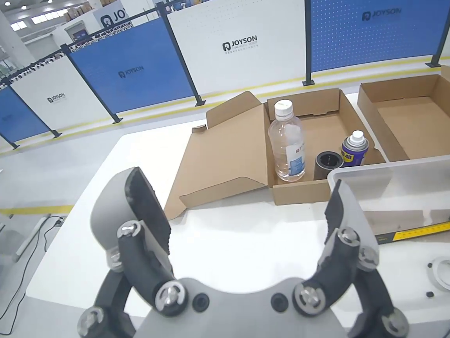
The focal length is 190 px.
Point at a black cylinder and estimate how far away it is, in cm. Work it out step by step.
Position in the image: (323, 164)
Endpoints: (315, 165), (341, 165)
Size in pixels = 341 - 315 = 26 px
Actual size ≈ 4.7 cm
Distance = focal length · actual size / size in pixels = 190 · 4.7 / 26 = 34.3 cm
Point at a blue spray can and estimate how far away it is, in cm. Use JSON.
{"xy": [354, 150], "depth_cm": 33.2}
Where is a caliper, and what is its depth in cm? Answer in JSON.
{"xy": [425, 229], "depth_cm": 29.4}
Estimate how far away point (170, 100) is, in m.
2.766
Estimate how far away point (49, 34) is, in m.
2.349
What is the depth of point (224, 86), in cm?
254.8
